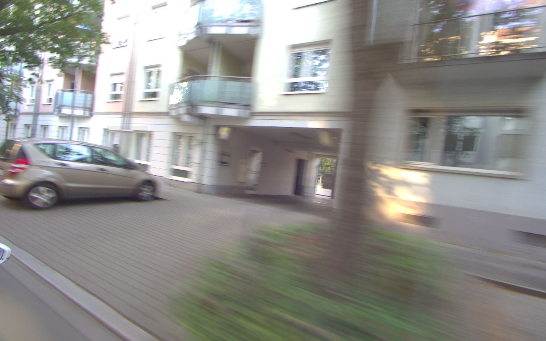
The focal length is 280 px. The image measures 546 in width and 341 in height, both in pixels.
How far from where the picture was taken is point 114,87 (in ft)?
51.5

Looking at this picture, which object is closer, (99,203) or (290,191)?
(99,203)

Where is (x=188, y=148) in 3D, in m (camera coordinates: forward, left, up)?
(12.11, 3.71, 1.23)

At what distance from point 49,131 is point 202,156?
584 inches

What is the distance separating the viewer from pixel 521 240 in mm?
6180

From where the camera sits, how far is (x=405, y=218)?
24.2 ft

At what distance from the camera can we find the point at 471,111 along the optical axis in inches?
63.9

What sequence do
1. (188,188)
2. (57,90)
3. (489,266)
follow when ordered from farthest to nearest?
(57,90)
(188,188)
(489,266)

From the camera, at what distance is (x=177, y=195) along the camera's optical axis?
968 cm

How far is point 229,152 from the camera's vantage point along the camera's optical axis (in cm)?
1235

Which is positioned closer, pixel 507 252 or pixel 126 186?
pixel 507 252

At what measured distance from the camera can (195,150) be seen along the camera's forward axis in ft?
37.9

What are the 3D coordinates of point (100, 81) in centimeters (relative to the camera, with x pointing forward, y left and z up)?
(1589, 985, 526)

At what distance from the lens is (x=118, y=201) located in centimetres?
832

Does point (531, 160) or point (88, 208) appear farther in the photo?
point (88, 208)

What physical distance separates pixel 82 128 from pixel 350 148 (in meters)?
19.4

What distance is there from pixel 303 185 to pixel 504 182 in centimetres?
1317

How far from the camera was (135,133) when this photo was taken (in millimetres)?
13916

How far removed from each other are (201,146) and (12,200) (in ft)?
19.4

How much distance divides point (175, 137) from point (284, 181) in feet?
22.5

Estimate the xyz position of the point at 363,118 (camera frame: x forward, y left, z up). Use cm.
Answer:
(210, -67, 43)

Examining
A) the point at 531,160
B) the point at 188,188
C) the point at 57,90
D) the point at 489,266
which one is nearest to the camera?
the point at 489,266

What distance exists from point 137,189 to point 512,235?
956cm
